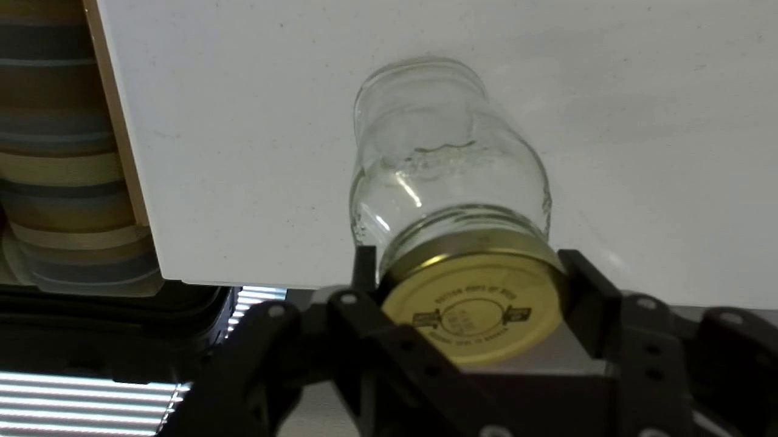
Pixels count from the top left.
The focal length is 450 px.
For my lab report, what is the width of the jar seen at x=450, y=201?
About 0.080 meters.
